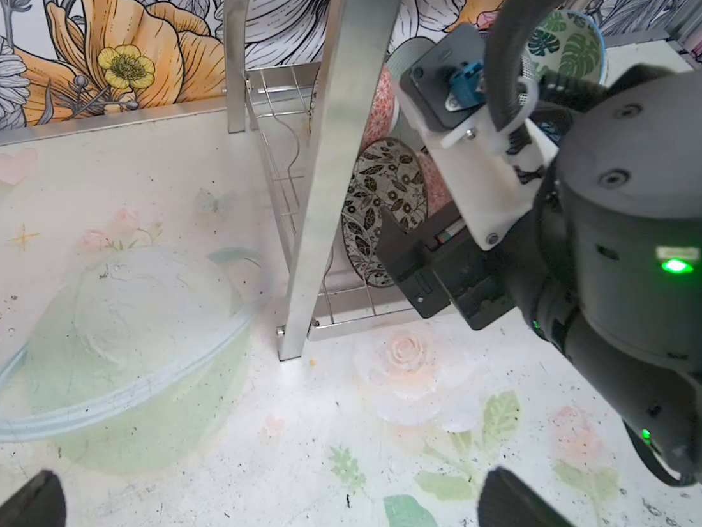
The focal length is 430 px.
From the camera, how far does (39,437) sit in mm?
310

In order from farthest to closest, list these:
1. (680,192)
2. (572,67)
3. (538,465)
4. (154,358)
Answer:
(572,67) > (538,465) > (154,358) > (680,192)

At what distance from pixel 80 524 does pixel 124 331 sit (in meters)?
0.14

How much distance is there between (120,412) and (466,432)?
29.2 centimetres

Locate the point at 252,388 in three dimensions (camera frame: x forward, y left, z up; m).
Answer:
(0.366, 0.088, -0.101)

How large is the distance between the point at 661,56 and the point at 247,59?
605 mm

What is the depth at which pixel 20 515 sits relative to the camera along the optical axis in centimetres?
6.8

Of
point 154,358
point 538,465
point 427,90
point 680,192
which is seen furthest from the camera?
point 538,465

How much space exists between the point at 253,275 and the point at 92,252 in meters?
0.16

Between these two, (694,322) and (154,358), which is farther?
(154,358)

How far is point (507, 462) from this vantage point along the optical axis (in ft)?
1.27

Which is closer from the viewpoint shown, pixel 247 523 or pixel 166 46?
pixel 247 523

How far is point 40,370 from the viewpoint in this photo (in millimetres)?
331

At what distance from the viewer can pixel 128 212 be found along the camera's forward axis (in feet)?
1.37

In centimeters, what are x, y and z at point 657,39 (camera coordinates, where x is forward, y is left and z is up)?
(76.6, -46.9, 33.0)

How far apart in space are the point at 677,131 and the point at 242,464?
12.93 inches

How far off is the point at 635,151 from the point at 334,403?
302mm

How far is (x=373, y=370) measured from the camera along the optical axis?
1.305 feet

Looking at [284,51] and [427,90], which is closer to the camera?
[427,90]

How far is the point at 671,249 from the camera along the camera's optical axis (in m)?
0.11

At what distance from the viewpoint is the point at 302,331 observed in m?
0.34

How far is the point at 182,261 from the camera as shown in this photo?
40.6 cm

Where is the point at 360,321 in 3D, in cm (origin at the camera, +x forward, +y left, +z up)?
(41.0, -0.5, -5.0)
